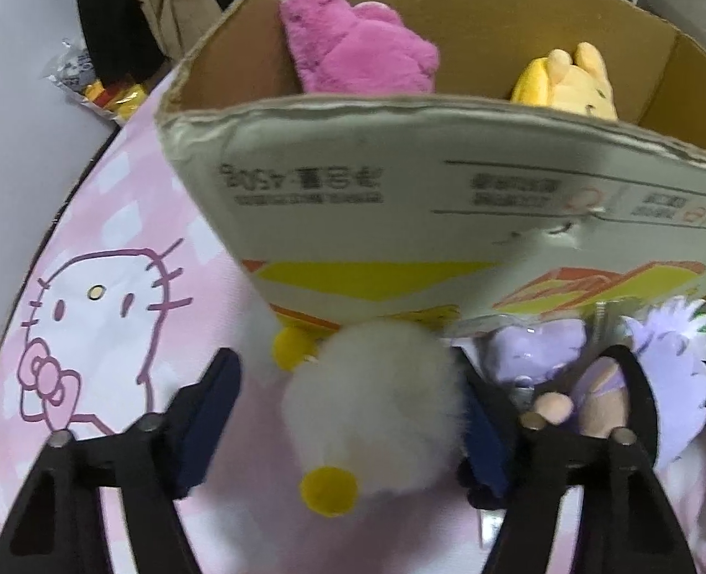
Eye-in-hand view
Which is further into the scene, point (510, 116) or the yellow plush at (567, 80)? The yellow plush at (567, 80) lies farther out.
Can you measure the pink plush at (357, 47) to the yellow plush at (567, 80)? 4.2 in
Between point (513, 453) and the cardboard box at (457, 213), what's the distance? Around 2.2 in, point to point.
So how far away from us is the cardboard box at (457, 213) in this picture? Roughly 2.2 in.
Which object lies further away from the lens, point (340, 85) or point (486, 460)? Point (340, 85) lies farther out.
Can you tell me whether the pink plush at (357, 47) or point (247, 180) is closer to the camera? Looks like point (247, 180).
